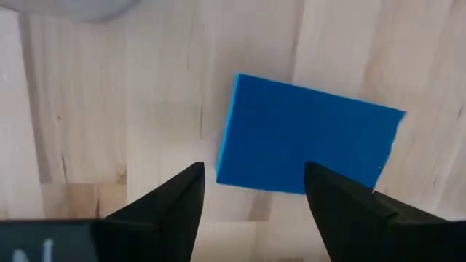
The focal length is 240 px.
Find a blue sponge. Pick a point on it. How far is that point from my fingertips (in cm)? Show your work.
Where the fingertips would meet: pixel (256, 174), depth ≈ 11.0 cm
Blue sponge: pixel (295, 124), depth ≈ 13.5 cm
Ahead = object depth − fingertip depth = 13.5 − 11.0 = 2.5 cm
Right of the fingertips ≈ 2.5 cm
Down from the fingertips ≈ -2.4 cm
Straight-line distance = √(ahead² + right² + down²) = √(2.5² + 2.5² + (-2.4)²) = 4.3 cm
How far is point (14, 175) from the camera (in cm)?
12.9
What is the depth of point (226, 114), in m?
0.141
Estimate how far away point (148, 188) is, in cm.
14.5
